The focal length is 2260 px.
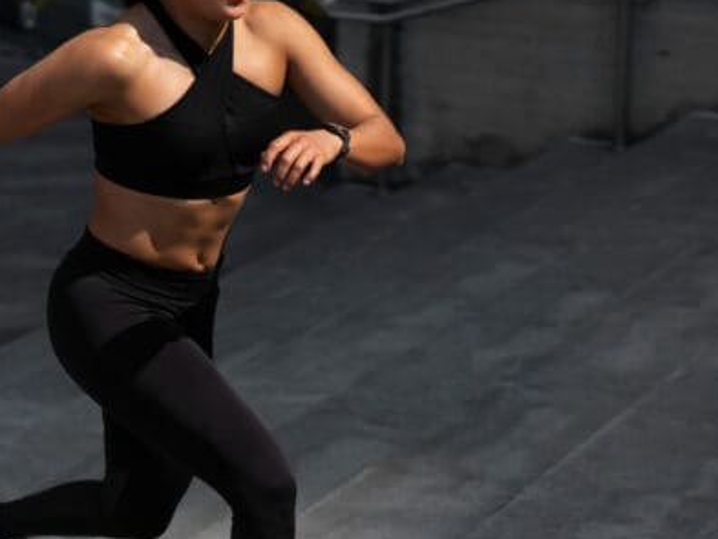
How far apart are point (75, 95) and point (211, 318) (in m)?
0.65

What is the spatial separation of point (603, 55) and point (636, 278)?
9.17 ft

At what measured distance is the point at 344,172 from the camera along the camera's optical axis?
11854 mm

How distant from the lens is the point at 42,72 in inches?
172

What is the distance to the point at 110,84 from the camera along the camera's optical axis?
14.2 ft

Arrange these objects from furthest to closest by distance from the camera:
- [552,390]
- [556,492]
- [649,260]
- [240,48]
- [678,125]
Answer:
[678,125] > [649,260] > [552,390] > [556,492] > [240,48]

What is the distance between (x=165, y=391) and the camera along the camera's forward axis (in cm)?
446

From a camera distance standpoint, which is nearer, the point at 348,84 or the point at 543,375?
the point at 348,84

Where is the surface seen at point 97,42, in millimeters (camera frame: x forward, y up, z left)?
(4344, 435, 501)

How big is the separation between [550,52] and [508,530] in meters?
5.65

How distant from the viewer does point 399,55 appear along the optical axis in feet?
37.6

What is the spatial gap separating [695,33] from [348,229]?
187 cm

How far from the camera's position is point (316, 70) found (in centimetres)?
462

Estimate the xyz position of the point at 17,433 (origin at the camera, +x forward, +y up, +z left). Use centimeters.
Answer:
(773, -56, 117)

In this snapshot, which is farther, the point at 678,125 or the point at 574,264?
the point at 678,125

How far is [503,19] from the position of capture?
36.6 ft

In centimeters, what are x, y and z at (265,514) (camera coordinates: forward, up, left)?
(443, -48, 18)

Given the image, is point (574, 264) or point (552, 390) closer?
point (552, 390)

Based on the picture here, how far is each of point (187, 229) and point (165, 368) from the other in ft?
0.94

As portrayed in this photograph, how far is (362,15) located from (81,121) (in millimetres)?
3159

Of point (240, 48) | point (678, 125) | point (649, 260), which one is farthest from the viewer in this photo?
point (678, 125)

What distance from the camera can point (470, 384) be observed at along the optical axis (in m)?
7.34

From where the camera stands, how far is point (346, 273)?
947 centimetres
